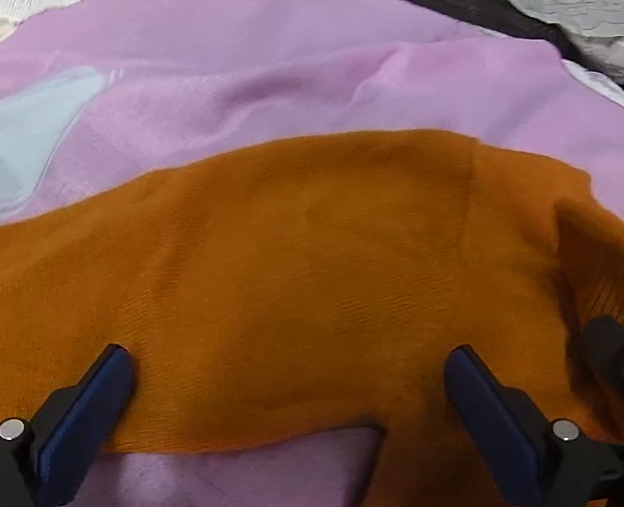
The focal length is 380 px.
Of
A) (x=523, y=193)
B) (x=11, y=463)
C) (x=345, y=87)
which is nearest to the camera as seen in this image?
(x=11, y=463)

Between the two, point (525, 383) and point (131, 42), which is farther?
point (131, 42)

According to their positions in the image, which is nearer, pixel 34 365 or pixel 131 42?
pixel 34 365

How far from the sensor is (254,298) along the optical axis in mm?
110

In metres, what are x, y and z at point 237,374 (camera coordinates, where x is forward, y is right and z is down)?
(0.099, -0.020, 0.033)

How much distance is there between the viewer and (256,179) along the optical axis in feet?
0.432

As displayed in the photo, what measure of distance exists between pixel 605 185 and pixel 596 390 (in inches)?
6.42

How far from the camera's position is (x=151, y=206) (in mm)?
122

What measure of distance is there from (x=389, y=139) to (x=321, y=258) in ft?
0.205

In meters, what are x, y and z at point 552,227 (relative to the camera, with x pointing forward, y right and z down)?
(0.135, 0.100, -0.010)

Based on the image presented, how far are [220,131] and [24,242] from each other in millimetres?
101

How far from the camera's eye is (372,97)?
0.672 ft

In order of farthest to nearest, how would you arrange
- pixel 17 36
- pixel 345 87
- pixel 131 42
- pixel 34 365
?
pixel 17 36, pixel 131 42, pixel 345 87, pixel 34 365

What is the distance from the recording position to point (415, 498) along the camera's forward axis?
8.8 cm

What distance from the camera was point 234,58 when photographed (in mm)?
228

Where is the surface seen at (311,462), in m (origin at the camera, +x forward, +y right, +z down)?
(0.094, 0.001, 0.057)

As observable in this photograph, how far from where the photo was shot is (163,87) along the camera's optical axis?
6.67 inches

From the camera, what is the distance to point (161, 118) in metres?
0.165

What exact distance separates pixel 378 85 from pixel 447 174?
91mm

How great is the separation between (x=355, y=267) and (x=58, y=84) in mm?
206

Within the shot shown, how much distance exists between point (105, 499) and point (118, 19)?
0.376 meters

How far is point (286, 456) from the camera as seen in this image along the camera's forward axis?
0.306 ft

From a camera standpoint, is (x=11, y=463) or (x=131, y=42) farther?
(x=131, y=42)
